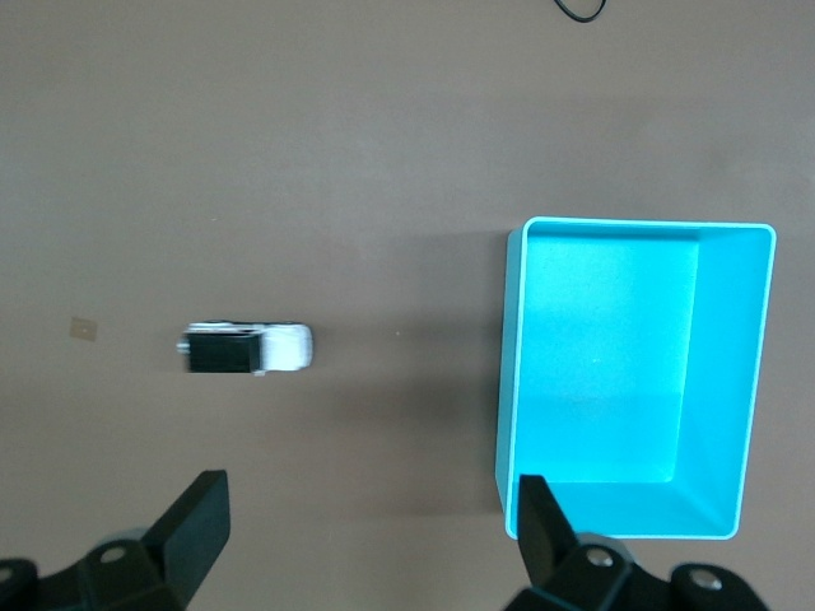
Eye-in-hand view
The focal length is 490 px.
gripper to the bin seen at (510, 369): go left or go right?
right
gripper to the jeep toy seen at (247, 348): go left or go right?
left
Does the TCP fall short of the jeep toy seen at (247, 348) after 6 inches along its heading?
yep
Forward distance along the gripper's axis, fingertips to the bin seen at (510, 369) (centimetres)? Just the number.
33.1
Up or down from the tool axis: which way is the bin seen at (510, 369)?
down
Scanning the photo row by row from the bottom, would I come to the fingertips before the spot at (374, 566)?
nope
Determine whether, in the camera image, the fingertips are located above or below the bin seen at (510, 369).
below
